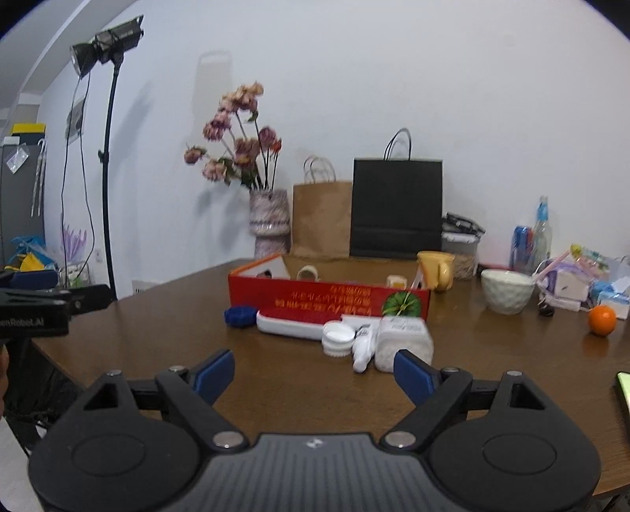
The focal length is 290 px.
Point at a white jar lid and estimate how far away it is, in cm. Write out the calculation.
Pixel: (338, 338)
Endpoints: (322, 336), (353, 342)
Apparent size = √((353 − 322)² + (342 − 336)²) = 32 px
Real size ≈ 3.9 cm
Distance = focal length × real size / apparent size = 290 × 3.9 / 32 = 35.3 cm
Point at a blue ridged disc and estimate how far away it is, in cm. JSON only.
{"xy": [240, 316], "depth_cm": 44.0}
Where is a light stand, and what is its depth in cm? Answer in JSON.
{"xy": [105, 157], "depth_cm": 80.1}
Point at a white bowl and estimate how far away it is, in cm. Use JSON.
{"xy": [508, 291], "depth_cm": 45.9}
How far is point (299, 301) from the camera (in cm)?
45.6
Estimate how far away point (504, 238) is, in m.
0.767
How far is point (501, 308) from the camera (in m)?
0.479
